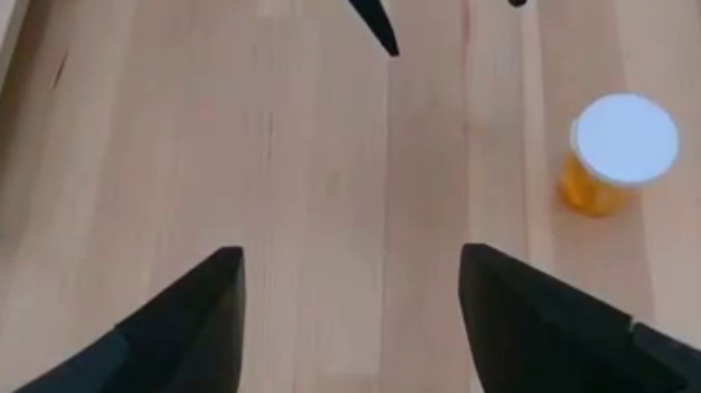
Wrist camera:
teleop here, will the white cap @ <624, 130> fit between the pads at 6 centimetres open?
Yes
How far does the white cap @ <624, 130> lie from the point of view of this shot (cm)?
29.1
